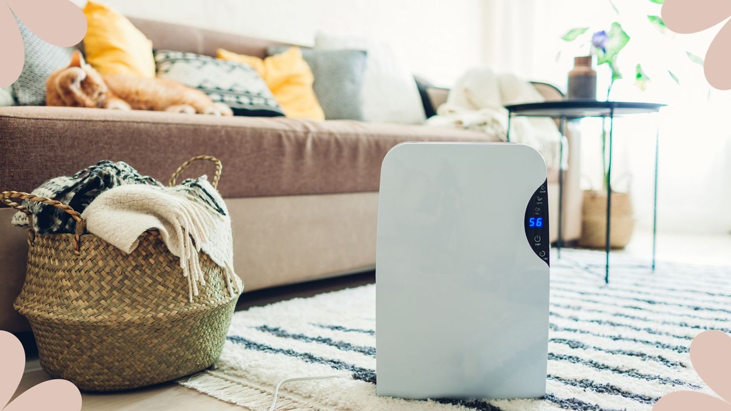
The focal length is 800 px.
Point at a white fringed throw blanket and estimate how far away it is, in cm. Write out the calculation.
Position in the image: (174, 222)
Edge pixels: (93, 200), (231, 244)
Apparent span = sqrt((231 - 93)^2 + (244 - 200)^2) = 145 px
Physical span: about 26.4 cm
Distance from the camera = focal length * physical span / apparent span = 800 * 26.4 / 145 = 145.7 cm
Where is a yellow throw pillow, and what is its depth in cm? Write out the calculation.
Position in the image: (285, 80)
Edge pixels: (219, 48), (324, 112)
Apparent span = sqrt((324 - 219)^2 + (112 - 48)^2) = 123 px
Physical span: about 42.7 cm
Distance from the camera = focal length * physical span / apparent span = 800 * 42.7 / 123 = 277.7 cm
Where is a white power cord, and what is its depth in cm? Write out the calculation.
Position in the image: (301, 379)
Edge pixels: (274, 393), (349, 374)
Apparent span = sqrt((349 - 274)^2 + (393 - 374)^2) = 77 px
Physical span: about 13.9 cm
Distance from the camera = focal length * physical span / apparent span = 800 * 13.9 / 77 = 144.4 cm
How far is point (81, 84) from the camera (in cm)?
193.8
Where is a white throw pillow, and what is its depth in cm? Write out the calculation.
Position in the image: (381, 81)
Edge pixels: (322, 33), (419, 124)
Apparent span = sqrt((419 - 322)^2 + (124 - 33)^2) = 133 px
Physical span: about 50.3 cm
Distance from the camera = focal length * physical span / apparent span = 800 * 50.3 / 133 = 302.6 cm
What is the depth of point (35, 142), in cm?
162.4
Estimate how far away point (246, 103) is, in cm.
245.3
